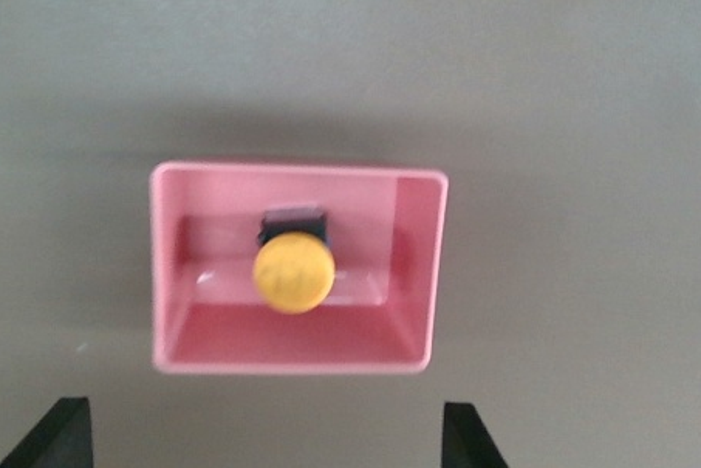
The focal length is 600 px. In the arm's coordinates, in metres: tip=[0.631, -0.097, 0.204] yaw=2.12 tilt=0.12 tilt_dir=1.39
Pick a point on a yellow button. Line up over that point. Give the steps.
Yellow button: at (296, 265)
Going straight down, the gripper lands at: (262, 273)
Gap right in the image ~ 0.016 m
Gap up in the image ~ 0.003 m
Image right, in the arm's axes = (cos(yaw), sin(yaw)) = (cos(2.12), sin(2.12)) = (-0.522, 0.853)
Image up, in the arm's axes = (-sin(yaw), cos(yaw)) = (-0.853, -0.522)
Move = gap right * image right + gap up * image up = 0.016 * (-0.522, 0.853) + 0.003 * (-0.853, -0.522) = (-0.011, 0.012) m
New position = tip + move = (0.631, -0.097) + (-0.011, 0.012) = (0.620, -0.085) m
Distance to move = sqrt((-0.011)**2 + 0.012**2) = 0.016 m
Already lined up (within 0.02 m)? 0.016 < 0.02, so yes
